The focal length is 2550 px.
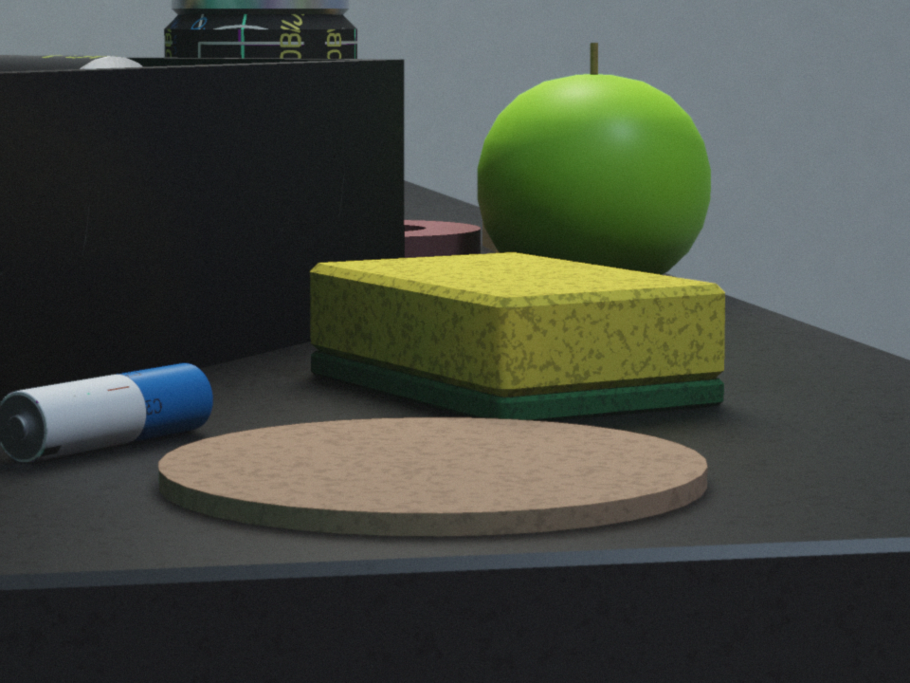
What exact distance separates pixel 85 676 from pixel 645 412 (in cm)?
19.4

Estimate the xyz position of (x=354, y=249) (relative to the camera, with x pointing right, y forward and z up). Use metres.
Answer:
(-0.028, 0.712, 0.026)

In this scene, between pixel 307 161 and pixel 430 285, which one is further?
pixel 307 161

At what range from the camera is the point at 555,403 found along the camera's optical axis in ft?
1.815

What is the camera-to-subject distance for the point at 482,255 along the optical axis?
2.105 ft

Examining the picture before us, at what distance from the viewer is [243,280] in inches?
25.81

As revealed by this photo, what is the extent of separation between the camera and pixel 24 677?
403mm

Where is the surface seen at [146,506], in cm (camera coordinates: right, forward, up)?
(-5.5, 45.9, -3.0)

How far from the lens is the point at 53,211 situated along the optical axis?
0.575m

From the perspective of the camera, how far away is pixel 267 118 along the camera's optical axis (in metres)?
0.663

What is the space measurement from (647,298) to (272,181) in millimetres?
142

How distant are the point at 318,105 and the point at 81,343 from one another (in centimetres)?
12.9

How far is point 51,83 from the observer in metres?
0.572

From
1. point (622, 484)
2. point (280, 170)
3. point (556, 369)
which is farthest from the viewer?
point (280, 170)

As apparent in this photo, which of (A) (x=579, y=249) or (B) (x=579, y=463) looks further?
(A) (x=579, y=249)

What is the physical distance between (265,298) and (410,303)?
0.097 m

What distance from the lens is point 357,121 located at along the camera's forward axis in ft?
2.328
